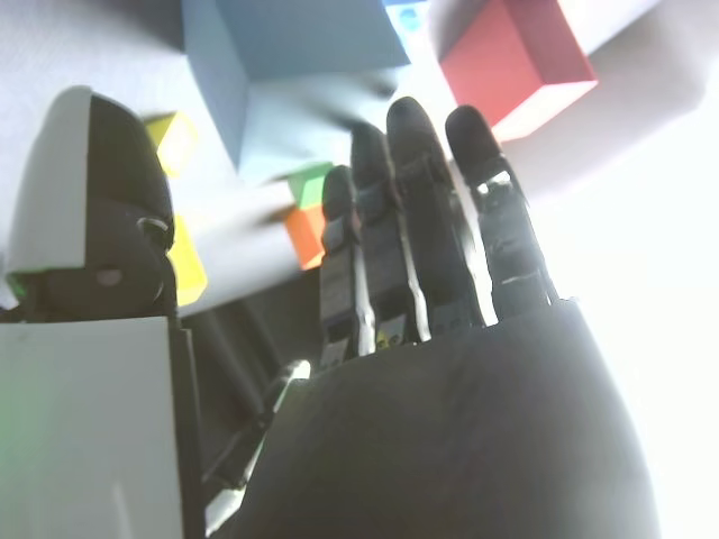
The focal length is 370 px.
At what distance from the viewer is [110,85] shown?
161mm

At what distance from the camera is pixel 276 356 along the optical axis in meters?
1.006

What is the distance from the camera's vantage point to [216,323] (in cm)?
100.0

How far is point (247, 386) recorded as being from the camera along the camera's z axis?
0.992 meters

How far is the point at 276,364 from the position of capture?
3.293 feet

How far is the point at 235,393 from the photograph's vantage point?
3.228 ft
